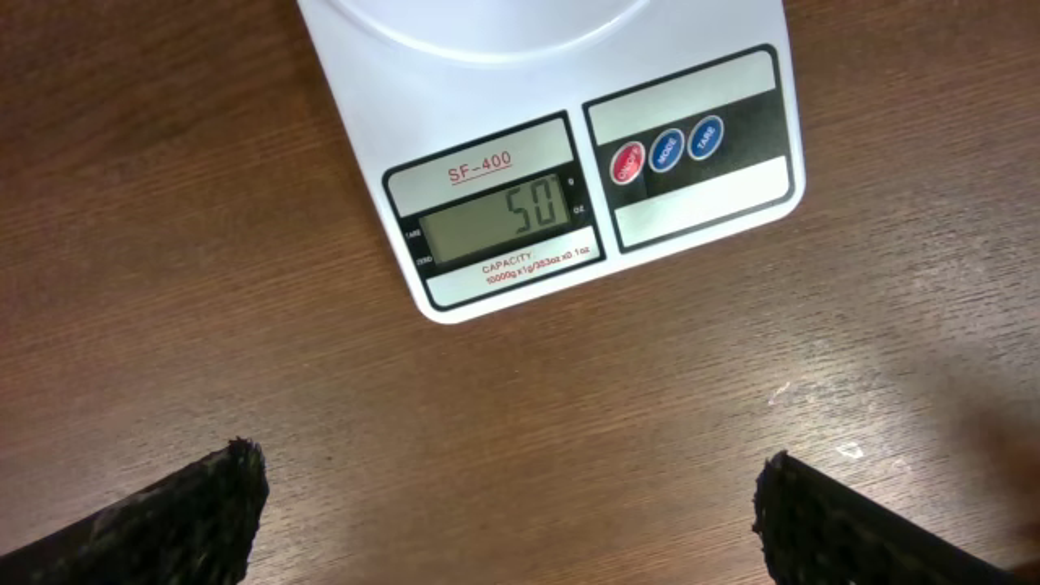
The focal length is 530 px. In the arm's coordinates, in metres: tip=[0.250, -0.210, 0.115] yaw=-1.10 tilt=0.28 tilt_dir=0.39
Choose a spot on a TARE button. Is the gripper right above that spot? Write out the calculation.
TARE button: pixel (667, 151)
Where the gripper would land: (511, 321)
Gap right in the picture ~ 0.054 m
Gap up in the picture ~ 0.067 m
Picture right, in the arm's axes = (cos(yaw), sin(yaw)) = (cos(-1.10), sin(-1.10)) = (0.454, -0.891)
Picture up, in the arm's axes = (-sin(yaw), cos(yaw)) = (0.891, 0.454)
Move = gap right * picture right + gap up * picture up = 0.054 * (0.454, -0.891) + 0.067 * (0.891, 0.454) = (0.084, -0.018) m
New position = tip + move = (0.250, -0.210) + (0.084, -0.018) = (0.334, -0.228) m
Distance to move = sqrt(0.084**2 + (-0.018)**2) = 0.086 m
Lined up (within 0.02 m)? 0.086 >= 0.02, so no
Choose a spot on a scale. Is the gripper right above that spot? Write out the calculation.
Scale: pixel (576, 135)
Where the gripper would land: (511, 321)
Gap right in the picture ~ 0.022 m
Gap up in the picture ~ 0.072 m
Picture right, in the arm's axes = (cos(yaw), sin(yaw)) = (cos(-1.10), sin(-1.10)) = (0.454, -0.891)
Picture up, in the arm's axes = (-sin(yaw), cos(yaw)) = (0.891, 0.454)
Move = gap right * picture right + gap up * picture up = 0.022 * (0.454, -0.891) + 0.072 * (0.891, 0.454) = (0.074, 0.013) m
New position = tip + move = (0.250, -0.210) + (0.074, 0.013) = (0.324, -0.197) m
Distance to move = sqrt(0.074**2 + 0.013**2) = 0.075 m
Lined up (within 0.02 m)? 0.075 >= 0.02, so no
